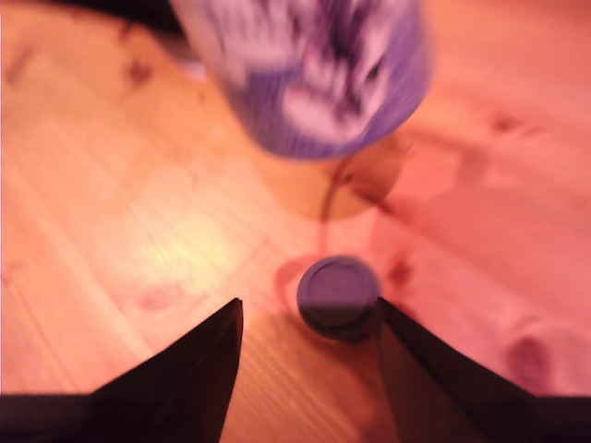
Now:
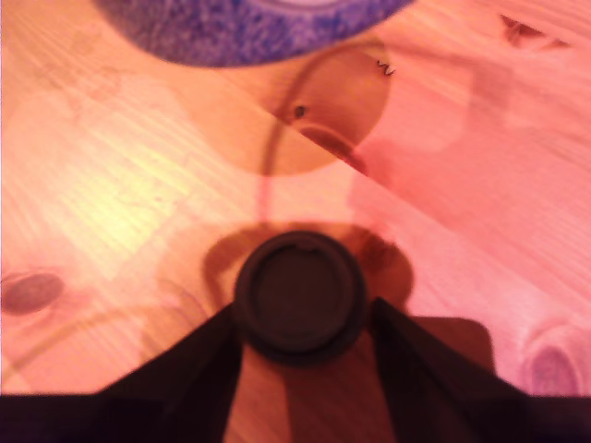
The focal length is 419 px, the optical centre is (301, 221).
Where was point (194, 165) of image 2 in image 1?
[274, 213]
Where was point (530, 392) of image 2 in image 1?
[511, 365]
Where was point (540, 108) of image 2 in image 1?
[519, 174]
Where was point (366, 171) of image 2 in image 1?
[395, 216]
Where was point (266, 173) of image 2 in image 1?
[324, 218]
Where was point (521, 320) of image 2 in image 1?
[505, 316]
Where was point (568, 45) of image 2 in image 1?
[540, 131]
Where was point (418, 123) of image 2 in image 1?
[432, 184]
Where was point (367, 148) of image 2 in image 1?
[396, 201]
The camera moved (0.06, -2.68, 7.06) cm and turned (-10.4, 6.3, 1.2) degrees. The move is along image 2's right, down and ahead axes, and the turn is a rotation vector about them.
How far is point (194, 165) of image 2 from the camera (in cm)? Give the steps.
Same point in image 1: (274, 213)
Lens distortion: small
Without the rotation = (274, 213) rotated by (10.4, -6.3, -1.2) degrees = (225, 136)
Shift in x = 225 - 194 = 31 px
Pixels from centre = 225 - 301 = -76 px
Depth = (focal length × move right - pixels from centre × move ahead) / shift = (419 × 0.06 - (-76) × 7.06) / 31 = (25.14 - (-536.56)) / 31 = 561.7 / 31 = 18.1 cm
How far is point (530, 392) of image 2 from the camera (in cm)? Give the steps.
Same point in image 1: (511, 365)
Lens distortion: small
Without the rotation = (511, 365) rotated by (10.4, -6.3, -1.2) degrees = (451, 276)
Shift in y = 276 - 392 = -116 px
Pixels from centre = 276 - 221 = 55 px
Depth = (focal length × move down - pixels from centre × move ahead) / shift = (419 × (-2.68) - 55 × 7.06) / (-116) = (-1122.92 - 388.3) / (-116) = -1511.22 / (-116) = 13.0 cm
